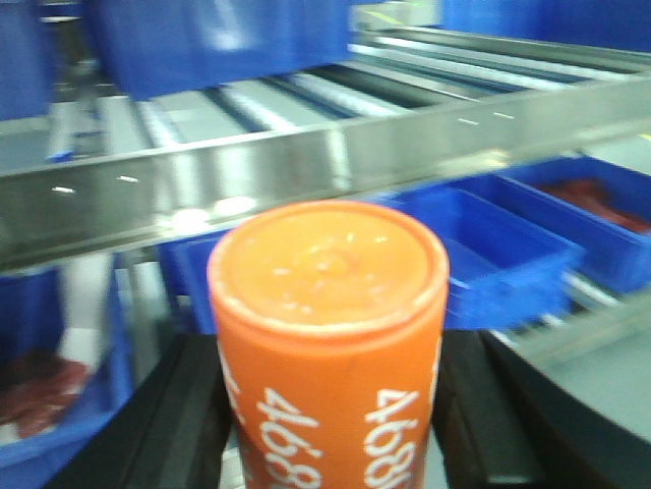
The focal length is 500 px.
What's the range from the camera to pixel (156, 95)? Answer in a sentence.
The estimated depth of pixel (156, 95) from the camera is 80.1 cm.
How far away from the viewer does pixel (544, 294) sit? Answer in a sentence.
From the viewpoint of this photo, pixel (544, 294) is 122.9 cm away.
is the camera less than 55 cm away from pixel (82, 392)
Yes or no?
no
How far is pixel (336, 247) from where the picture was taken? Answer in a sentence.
Seen from the camera, pixel (336, 247) lies at a depth of 9.8 cm.
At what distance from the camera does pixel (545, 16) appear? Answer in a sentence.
Looking through the camera, pixel (545, 16) is about 119.6 cm away.
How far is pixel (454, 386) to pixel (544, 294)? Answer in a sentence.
The distance of pixel (454, 386) from pixel (544, 294) is about 125.1 cm.
